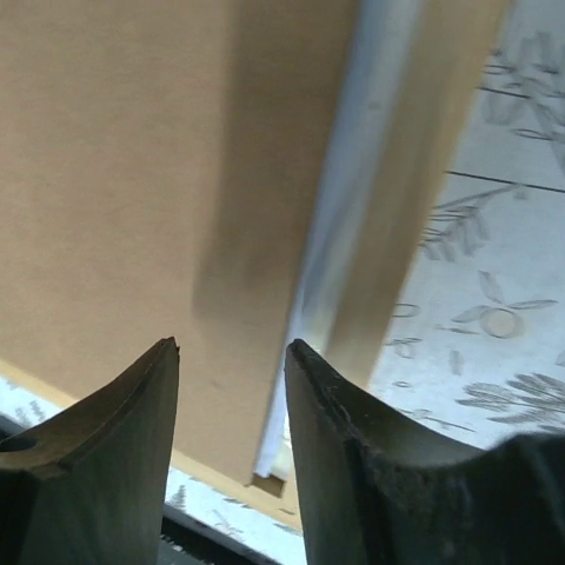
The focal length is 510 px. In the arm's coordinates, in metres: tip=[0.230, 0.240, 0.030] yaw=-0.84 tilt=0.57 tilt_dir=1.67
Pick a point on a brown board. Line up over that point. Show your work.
Brown board: at (35, 161)
Spot straight below the gripper: (252, 324)
Gap right in the image ≈ -0.080 m
Gap up in the image ≈ 0.041 m
Image right, in the arm's axes = (cos(yaw), sin(yaw)) = (cos(-0.84), sin(-0.84)) = (0.667, -0.745)
Image up, in the arm's axes = (-sin(yaw), cos(yaw)) = (0.745, 0.667)
Move = gap right × image right + gap up × image up = -0.080 × (0.667, -0.745) + 0.041 × (0.745, 0.667) = (-0.023, 0.087) m
Goal = tip + move = (0.230, 0.240) + (-0.023, 0.087) = (0.207, 0.327) m
Distance to move = √((-0.023)² + 0.087²) = 0.090 m
Lined up already (within 0.02 m)? 0.090 ≥ 0.02, so no
